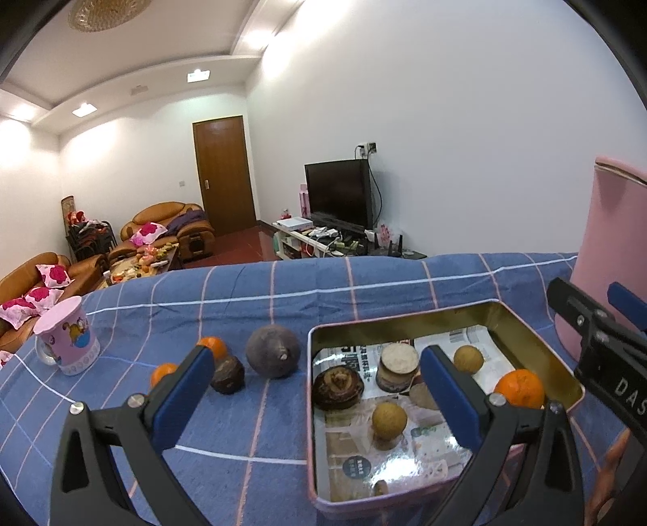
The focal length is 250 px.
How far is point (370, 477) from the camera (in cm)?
12.0
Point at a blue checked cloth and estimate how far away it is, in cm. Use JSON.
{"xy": [239, 455], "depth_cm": 14.1}
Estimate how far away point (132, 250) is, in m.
2.500
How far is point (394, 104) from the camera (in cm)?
112.6
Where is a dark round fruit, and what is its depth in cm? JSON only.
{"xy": [273, 349], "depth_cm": 19.7}
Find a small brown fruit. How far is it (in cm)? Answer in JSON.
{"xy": [468, 358], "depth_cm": 17.9}
